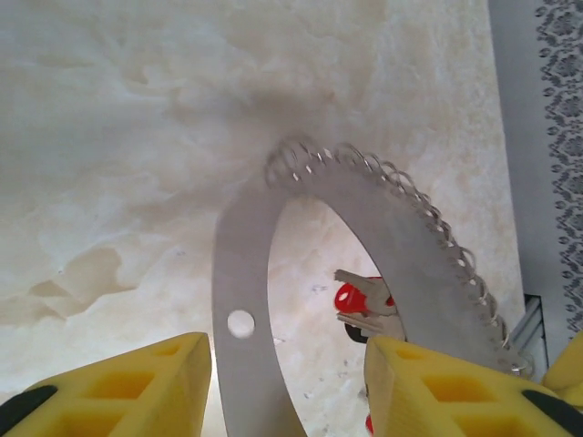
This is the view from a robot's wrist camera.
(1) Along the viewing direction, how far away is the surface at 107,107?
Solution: approximately 18.2 cm
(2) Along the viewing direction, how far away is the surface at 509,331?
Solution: approximately 53.6 cm
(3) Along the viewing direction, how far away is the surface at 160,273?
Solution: approximately 19.7 cm
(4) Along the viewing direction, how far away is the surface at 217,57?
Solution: approximately 22.4 cm
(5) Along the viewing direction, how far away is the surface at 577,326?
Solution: approximately 59.9 cm
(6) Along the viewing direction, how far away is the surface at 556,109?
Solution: approximately 55.0 cm
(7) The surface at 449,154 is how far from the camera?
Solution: approximately 42.2 cm
